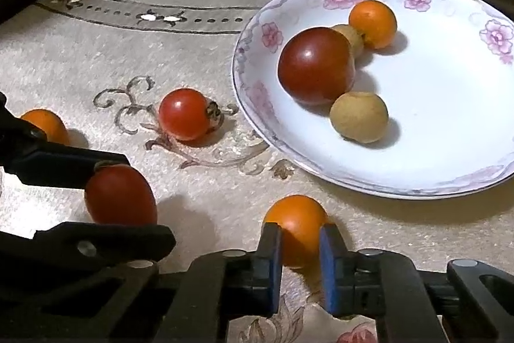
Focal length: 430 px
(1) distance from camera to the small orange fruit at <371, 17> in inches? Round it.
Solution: 10 inches from the camera.
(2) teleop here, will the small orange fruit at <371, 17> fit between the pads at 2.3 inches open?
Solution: yes
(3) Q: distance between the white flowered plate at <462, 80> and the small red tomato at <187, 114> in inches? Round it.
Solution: About 6 inches, straight-line.
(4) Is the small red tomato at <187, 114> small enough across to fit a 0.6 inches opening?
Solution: no
